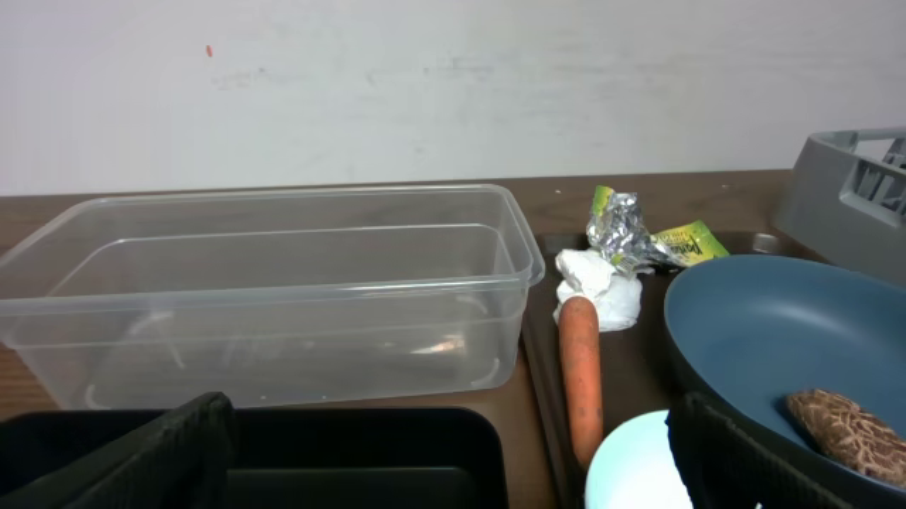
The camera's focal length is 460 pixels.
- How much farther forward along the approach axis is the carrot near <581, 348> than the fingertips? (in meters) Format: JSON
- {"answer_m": 0.180}
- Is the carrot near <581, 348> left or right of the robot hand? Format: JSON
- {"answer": "right"}
